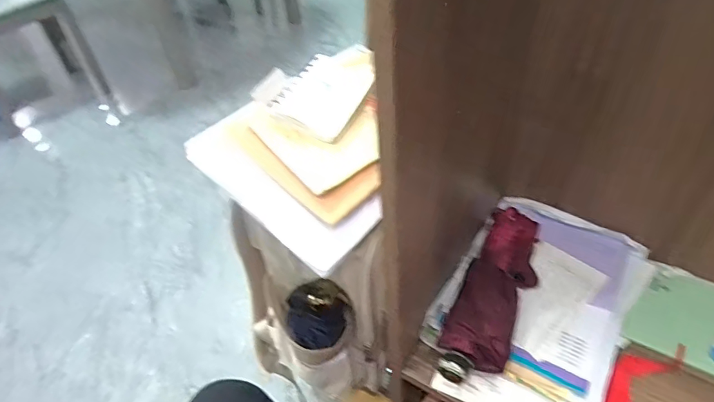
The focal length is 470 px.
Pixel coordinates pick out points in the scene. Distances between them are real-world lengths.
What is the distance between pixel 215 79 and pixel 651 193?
195.4 centimetres

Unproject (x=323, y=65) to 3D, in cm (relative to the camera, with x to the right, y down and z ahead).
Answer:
(-4.1, -16.3, 56.5)

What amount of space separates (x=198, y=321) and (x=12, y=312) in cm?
52.2

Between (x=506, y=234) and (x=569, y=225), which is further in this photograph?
(x=569, y=225)

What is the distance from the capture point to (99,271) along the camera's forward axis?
51.97 inches

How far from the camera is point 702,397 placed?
0.542 metres

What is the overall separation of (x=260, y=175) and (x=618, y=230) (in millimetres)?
512

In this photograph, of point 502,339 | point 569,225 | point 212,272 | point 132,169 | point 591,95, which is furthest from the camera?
point 132,169

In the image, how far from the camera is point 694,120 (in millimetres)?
538

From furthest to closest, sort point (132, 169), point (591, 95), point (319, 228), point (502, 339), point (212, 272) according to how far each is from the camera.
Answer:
point (132, 169), point (212, 272), point (591, 95), point (502, 339), point (319, 228)

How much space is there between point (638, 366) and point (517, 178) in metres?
0.289

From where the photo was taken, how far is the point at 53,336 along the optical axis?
1.155 meters

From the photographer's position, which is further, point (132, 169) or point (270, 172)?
point (132, 169)

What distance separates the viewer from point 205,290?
1.214 metres

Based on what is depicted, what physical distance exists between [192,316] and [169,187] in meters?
0.564

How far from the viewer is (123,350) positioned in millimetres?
1121

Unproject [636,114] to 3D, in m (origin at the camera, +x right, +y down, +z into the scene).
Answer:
(0.341, -0.105, 0.573)

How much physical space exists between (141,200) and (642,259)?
1.416m

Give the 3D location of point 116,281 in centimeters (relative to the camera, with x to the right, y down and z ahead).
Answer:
(-64.8, 21.7, 127.2)

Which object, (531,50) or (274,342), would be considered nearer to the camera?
(531,50)

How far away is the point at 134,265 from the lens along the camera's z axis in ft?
4.290

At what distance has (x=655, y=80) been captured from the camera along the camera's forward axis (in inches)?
21.27

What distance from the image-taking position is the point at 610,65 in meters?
0.557
